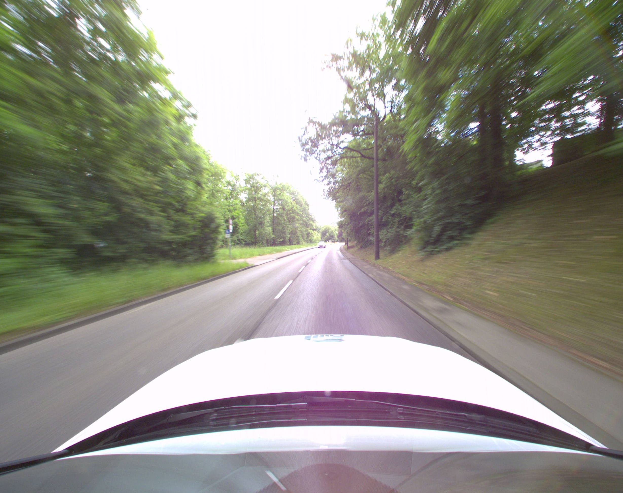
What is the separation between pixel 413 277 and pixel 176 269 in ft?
27.8

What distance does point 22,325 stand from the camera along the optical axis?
4276 millimetres

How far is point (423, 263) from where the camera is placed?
10155 millimetres

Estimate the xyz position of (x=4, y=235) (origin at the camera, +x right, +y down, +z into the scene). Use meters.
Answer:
(-7.27, -0.27, 6.13)

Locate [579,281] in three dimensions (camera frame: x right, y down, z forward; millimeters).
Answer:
(4583, 597, 4043)

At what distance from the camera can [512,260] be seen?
19.9 ft

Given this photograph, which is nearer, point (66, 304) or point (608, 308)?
point (608, 308)

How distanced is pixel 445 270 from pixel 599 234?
372 cm

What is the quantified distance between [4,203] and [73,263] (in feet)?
8.37

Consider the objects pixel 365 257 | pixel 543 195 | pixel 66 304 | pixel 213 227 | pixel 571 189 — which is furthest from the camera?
pixel 365 257

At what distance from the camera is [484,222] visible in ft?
30.5

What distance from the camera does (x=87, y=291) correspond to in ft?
18.7

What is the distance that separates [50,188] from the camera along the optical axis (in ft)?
24.0

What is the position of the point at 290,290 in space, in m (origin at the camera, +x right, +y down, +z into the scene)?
(-0.67, 1.39, 7.97)

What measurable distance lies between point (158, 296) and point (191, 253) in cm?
604

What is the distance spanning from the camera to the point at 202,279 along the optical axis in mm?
9956

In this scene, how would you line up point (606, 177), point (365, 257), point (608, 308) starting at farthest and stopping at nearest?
point (365, 257) > point (606, 177) > point (608, 308)

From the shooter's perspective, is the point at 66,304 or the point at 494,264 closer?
the point at 66,304

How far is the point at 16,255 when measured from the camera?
19.7 feet

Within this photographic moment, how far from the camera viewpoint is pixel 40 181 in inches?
289

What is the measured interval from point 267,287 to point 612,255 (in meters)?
8.29

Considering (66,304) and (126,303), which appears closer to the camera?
(66,304)

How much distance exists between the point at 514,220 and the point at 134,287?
38.3ft
